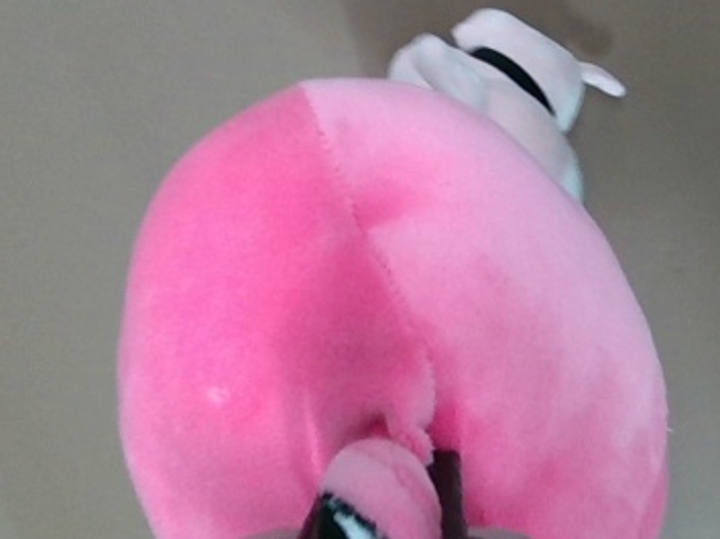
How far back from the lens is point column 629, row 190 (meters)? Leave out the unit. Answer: 0.542
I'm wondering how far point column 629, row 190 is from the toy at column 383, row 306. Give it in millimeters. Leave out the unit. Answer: 419
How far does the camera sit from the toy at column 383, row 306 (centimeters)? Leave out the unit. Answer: 17.3
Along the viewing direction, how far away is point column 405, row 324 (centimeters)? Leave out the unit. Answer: 17.2
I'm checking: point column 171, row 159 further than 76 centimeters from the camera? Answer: nope
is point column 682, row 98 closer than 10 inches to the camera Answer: nope
